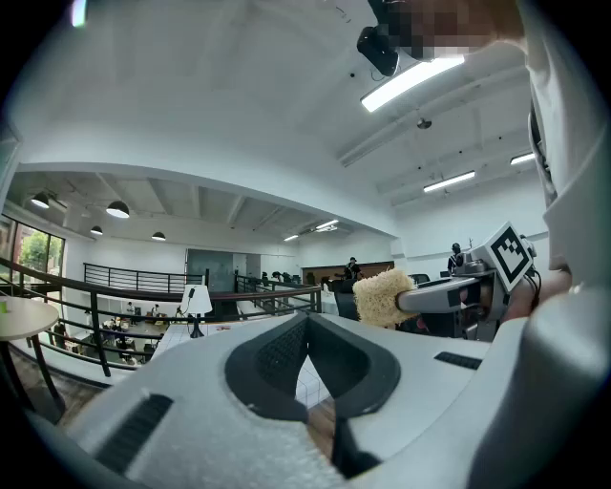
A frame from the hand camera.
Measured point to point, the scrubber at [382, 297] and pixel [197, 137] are 2.2 m apart.
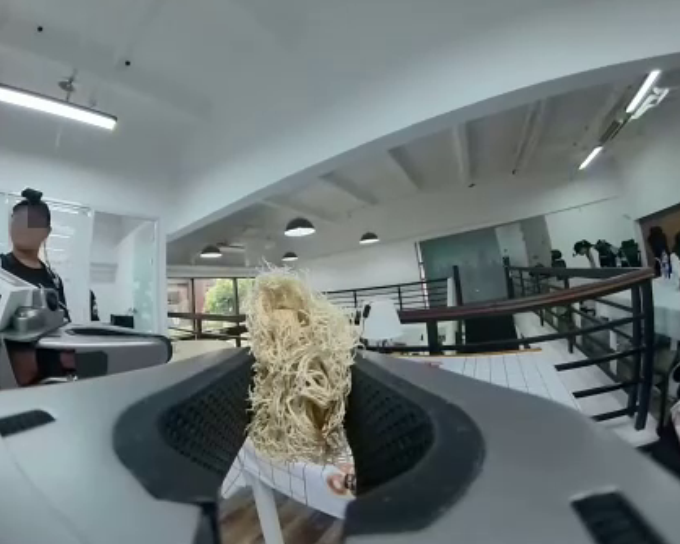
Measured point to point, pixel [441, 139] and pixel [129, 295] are 6.4 m apart.
